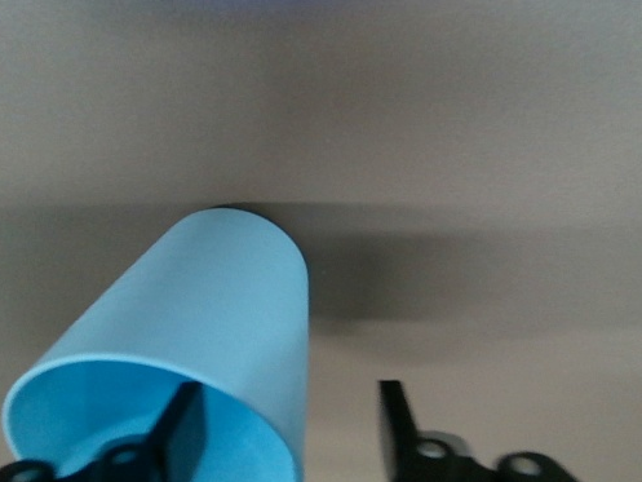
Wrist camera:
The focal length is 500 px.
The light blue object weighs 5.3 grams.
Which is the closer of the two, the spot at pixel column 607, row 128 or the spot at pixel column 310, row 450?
spot at pixel column 607, row 128

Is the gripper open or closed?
It is open.

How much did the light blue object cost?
The photo doesn't show its price, so I can't tell.

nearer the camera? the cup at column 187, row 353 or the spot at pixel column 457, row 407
cup at column 187, row 353

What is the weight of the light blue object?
The light blue object weighs 5.3 grams.

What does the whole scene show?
A light blue, hollow, cup-like object lies on its side on a plain beige-grey surface, with its open end toward the camera. Two black gripper fingers reach in from the bottom edge, one of them in front of the blue object's opening. A soft shadow stretches across the surface to the right.

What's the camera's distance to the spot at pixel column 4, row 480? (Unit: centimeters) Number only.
10.5

